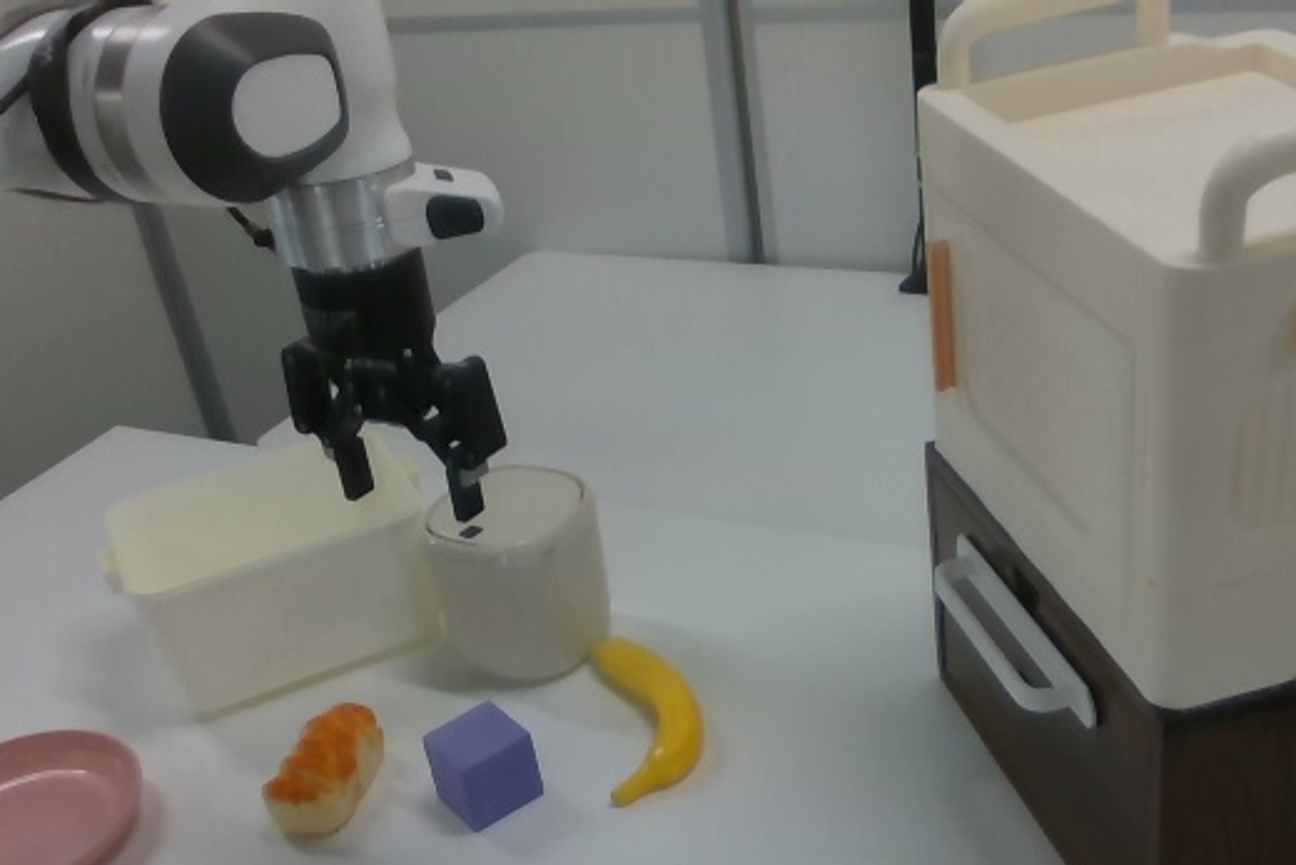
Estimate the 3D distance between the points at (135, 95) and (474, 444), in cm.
26.5
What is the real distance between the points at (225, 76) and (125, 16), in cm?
7.2
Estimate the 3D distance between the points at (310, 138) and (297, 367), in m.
0.204
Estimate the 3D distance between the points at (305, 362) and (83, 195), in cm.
17.7
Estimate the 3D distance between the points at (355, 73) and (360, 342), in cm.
14.9
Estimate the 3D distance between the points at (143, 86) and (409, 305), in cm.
20.0
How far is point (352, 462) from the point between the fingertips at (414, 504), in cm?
5.0
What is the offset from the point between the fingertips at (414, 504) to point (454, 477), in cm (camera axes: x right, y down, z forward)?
3.3, -1.4, -4.7
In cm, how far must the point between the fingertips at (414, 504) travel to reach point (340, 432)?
6.4
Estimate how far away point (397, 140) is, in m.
0.841
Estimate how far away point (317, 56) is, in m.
0.761
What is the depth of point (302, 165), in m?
0.780
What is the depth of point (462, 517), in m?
0.932
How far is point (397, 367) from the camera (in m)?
0.896
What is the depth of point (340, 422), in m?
0.938
